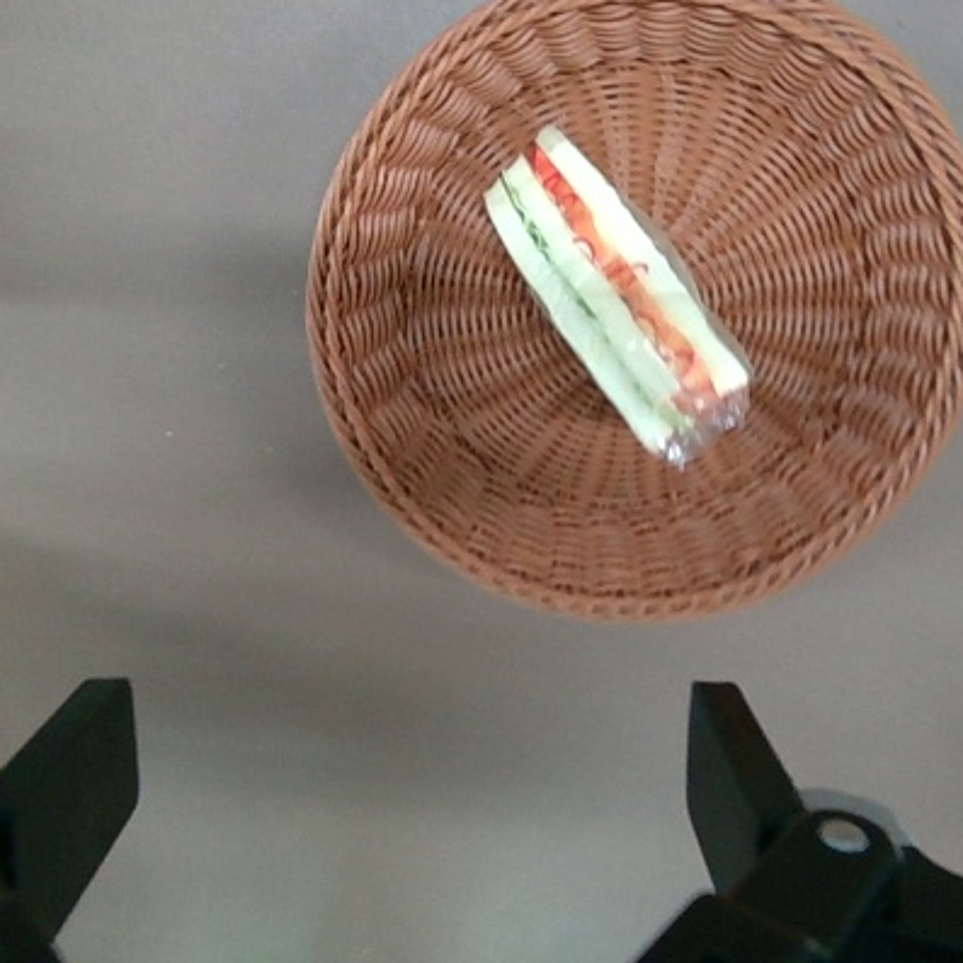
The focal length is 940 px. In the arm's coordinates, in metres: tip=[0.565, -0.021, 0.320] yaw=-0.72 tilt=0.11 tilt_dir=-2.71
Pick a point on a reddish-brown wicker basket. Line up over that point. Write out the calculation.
Reddish-brown wicker basket: pixel (411, 382)
Where the gripper would land: (487, 336)
Offset right in the image ≈ -0.038 m
Offset up in the image ≈ -0.022 m
Image right, in the arm's axes = (cos(yaw), sin(yaw)) = (cos(-0.72), sin(-0.72)) = (0.752, -0.659)
Image up, in the arm's axes = (-sin(yaw), cos(yaw)) = (0.659, 0.752)
Move = offset right · image right + offset up · image up = -0.038 · (0.752, -0.659) + (-0.022) · (0.659, 0.752) = (-0.043, 0.008) m
Target = tip + move = (0.565, -0.021) + (-0.043, 0.008) = (0.522, -0.013) m
Length of the move = √((-0.043)² + 0.008²) = 0.044 m
Lined up already (within 0.02 m)? 0.044 ≥ 0.02, so no
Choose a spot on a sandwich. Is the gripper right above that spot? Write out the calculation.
Sandwich: pixel (617, 294)
Where the gripper would land: (487, 336)
Offset right in the image ≈ 0.054 m
Offset up in the image ≈ 0.034 m
Image right, in the arm's axes = (cos(yaw), sin(yaw)) = (cos(-0.72), sin(-0.72)) = (0.752, -0.659)
Image up, in the arm's axes = (-sin(yaw), cos(yaw)) = (0.659, 0.752)
Move = offset right · image right + offset up · image up = 0.054 · (0.752, -0.659) + 0.034 · (0.659, 0.752) = (0.063, -0.010) m
Target = tip + move = (0.565, -0.021) + (0.063, -0.010) = (0.628, -0.031) m
Length of the move = √(0.063² + (-0.010)²) = 0.064 m
Lined up (within 0.02 m)? 0.064 ≥ 0.02, so no
